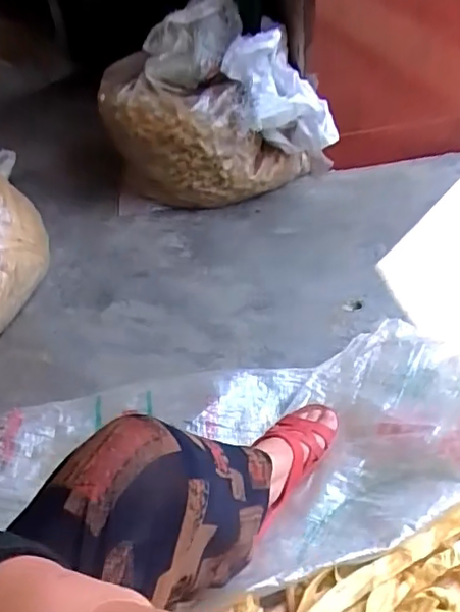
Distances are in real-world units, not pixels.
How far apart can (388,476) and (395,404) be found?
0.116 m

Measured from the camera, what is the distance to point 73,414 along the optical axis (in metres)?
0.906

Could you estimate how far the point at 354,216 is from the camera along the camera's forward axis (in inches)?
50.36

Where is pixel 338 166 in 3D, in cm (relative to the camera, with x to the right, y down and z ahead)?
(27.9, -36.0, 147.8)

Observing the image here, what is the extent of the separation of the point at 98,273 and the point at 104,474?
2.828ft

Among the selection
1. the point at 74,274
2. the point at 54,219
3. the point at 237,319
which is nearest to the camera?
the point at 237,319

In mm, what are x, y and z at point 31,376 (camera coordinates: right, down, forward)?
(-344, 122, 989)

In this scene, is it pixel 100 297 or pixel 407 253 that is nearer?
pixel 100 297

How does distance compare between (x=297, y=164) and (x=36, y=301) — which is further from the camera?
(x=297, y=164)

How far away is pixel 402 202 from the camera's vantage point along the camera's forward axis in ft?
4.347

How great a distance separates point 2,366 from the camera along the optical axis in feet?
3.323

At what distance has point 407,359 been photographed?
0.861 m

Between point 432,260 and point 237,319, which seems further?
point 432,260

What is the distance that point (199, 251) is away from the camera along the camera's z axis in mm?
1303

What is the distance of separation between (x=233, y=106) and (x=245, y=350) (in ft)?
1.965

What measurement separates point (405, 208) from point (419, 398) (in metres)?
0.640

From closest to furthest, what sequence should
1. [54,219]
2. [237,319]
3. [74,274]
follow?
[237,319], [74,274], [54,219]

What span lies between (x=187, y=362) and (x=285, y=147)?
2.021 feet

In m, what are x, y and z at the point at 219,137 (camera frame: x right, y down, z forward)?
(-0.022, -0.369, 1.263)

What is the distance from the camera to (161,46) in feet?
4.269

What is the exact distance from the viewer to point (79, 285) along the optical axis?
117.5 cm

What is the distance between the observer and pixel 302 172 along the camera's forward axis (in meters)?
1.424

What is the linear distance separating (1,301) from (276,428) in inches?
21.80
